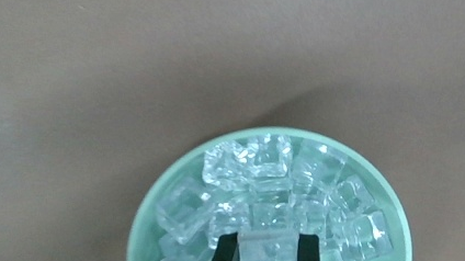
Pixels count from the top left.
Q: Grasp planning: width of the ice seen at column 182, row 211, in centimeters? Round it. Digits only.
A: 3
Q: Estimate depth: the ice seen at column 182, row 211. Measure in centimeters. Round it. Digits only.
A: 21
